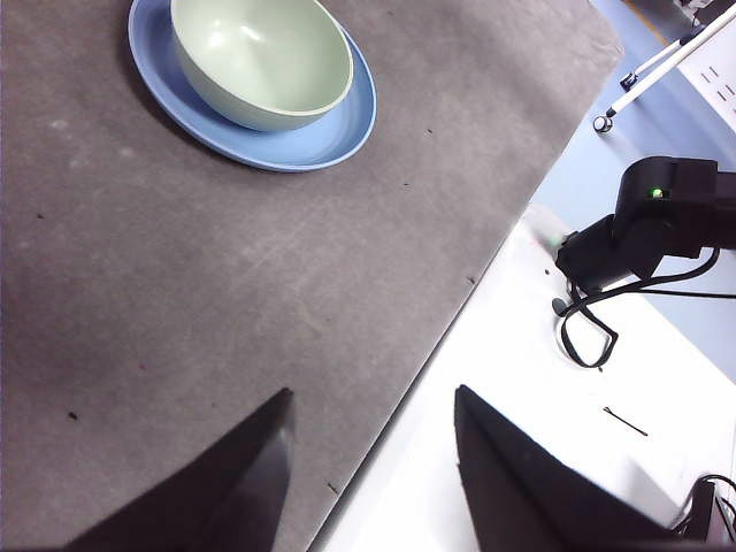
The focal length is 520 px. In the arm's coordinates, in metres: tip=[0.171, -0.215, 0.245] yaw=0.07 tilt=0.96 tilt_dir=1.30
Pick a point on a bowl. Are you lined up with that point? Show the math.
Bowl: pixel (260, 56)
Spot straight below the gripper: (213, 508)
Offset right in the picture ≈ -0.015 m (as if seen from straight overhead; perspective puts the point's pixel right of the landing spot)
Offset up in the picture ≈ 0.356 m
Picture right, in the arm's axes = (cos(yaw), sin(yaw)) = (cos(0.07), sin(0.07)) = (0.998, 0.070)
Picture up, in the arm's axes = (-sin(yaw), cos(yaw)) = (-0.070, 0.998)
Move = offset right × picture right + offset up × picture up = -0.015 × (0.998, 0.070) + 0.356 × (-0.070, 0.998) = (-0.040, 0.354) m
Target = tip + move = (0.171, -0.215) + (-0.040, 0.354) = (0.131, 0.139) m
Distance to move = √((-0.040)² + 0.354²) = 0.356 m
Lined up (within 0.02 m)? 0.356 ≥ 0.02, so no
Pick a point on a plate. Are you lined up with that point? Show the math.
Plate: pixel (334, 129)
Spot straight below the gripper: (213, 508)
Offset right in the picture ≈ 0.055 m
Offset up in the picture ≈ 0.303 m
Picture right, in the arm's axes = (cos(yaw), sin(yaw)) = (cos(0.07), sin(0.07)) = (0.998, 0.070)
Picture up, in the arm's axes = (-sin(yaw), cos(yaw)) = (-0.070, 0.998)
Move = offset right × picture right + offset up × picture up = 0.055 × (0.998, 0.070) + 0.303 × (-0.070, 0.998) = (0.034, 0.306) m
Target = tip + move = (0.171, -0.215) + (0.034, 0.306) = (0.205, 0.091) m
Distance to move = √(0.034² + 0.306²) = 0.308 m
Lined up (within 0.02 m)? 0.308 ≥ 0.02, so no
